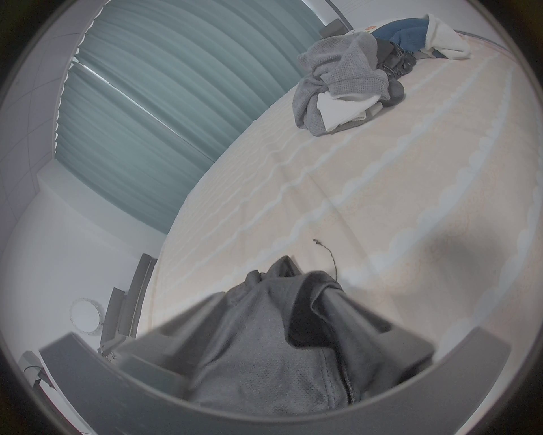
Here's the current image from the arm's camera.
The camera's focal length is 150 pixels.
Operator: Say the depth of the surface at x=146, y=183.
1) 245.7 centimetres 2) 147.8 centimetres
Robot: 2
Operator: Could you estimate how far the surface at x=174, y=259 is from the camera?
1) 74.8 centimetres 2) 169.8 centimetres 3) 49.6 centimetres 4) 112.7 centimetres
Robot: 3
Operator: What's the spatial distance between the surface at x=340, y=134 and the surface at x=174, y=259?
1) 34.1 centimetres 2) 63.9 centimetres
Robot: 2
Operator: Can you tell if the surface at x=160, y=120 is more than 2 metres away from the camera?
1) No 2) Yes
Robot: 1
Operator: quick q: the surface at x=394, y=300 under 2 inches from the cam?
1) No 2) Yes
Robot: 1
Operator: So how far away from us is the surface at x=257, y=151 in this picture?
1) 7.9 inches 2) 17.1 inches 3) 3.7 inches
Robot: 2
